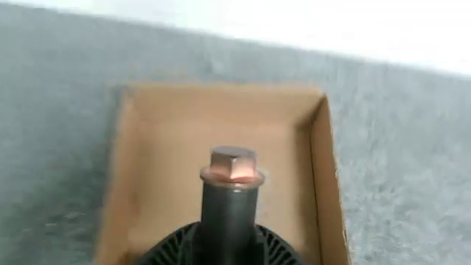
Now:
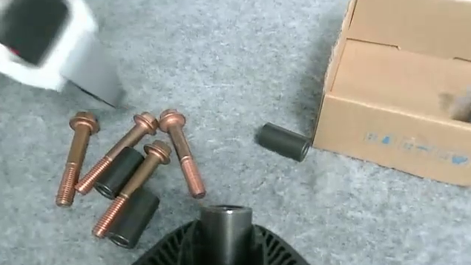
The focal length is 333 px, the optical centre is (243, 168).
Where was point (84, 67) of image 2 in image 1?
out of view
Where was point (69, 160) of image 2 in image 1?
out of view
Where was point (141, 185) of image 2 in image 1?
out of view
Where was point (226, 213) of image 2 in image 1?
moved
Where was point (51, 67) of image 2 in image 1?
out of view
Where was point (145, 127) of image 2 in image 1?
out of view
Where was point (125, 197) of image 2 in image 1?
out of view
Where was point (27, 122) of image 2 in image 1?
out of view
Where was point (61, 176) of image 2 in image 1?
out of view
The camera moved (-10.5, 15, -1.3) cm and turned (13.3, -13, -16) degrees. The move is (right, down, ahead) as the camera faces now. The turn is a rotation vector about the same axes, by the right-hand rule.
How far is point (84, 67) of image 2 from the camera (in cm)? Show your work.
Match in image 1: out of view, so can't triangulate
Depth by eye ≈ 16.1 cm
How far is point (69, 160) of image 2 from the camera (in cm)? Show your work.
Match in image 1: out of view, so can't triangulate
Depth by eye ≈ 23.3 cm
